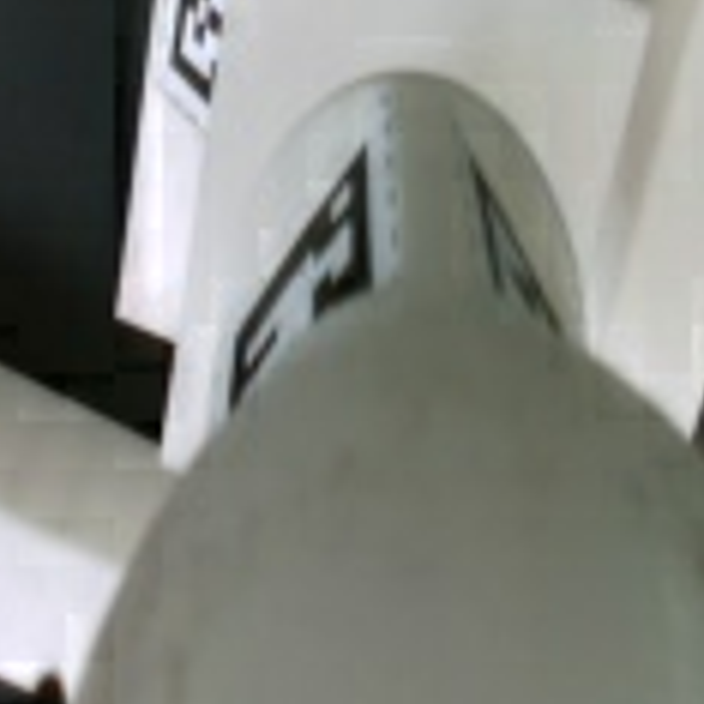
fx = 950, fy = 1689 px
depth of the spot at pixel [333, 69]: 134 millimetres
the spot at pixel [75, 406] z-depth: 204 millimetres
farther one between the spot at pixel [117, 267] and the spot at pixel [484, 57]: the spot at pixel [117, 267]
the spot at pixel [15, 640] distance from lens: 185 millimetres
true distance the spot at pixel [117, 267] to the spot at pixel [93, 201]: 9 millimetres
measured depth of the spot at pixel [153, 21]: 188 millimetres
